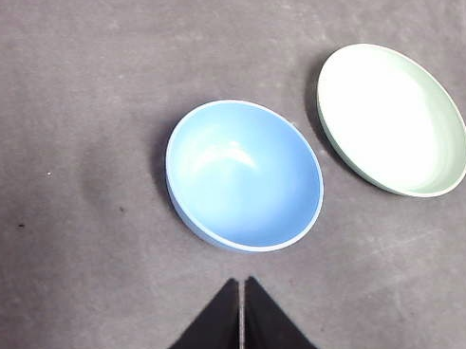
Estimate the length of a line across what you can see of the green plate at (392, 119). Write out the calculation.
Actual size ≈ 20.0 cm
Edge pixels: (327, 58), (455, 186)
Apparent size = sqrt((455 - 327)^2 + (186 - 58)^2) = 181 px
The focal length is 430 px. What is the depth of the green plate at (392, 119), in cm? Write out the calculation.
Depth = focal length * actual size / apparent size = 430 * 20.0 / 181 = 47.5 cm
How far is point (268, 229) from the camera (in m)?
0.367
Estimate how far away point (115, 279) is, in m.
0.331
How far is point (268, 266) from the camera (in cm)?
38.3
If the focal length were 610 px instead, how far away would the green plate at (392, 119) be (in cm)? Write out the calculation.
Depth = focal length * actual size / apparent size = 610 * 20.0 / 181 = 67.4 cm
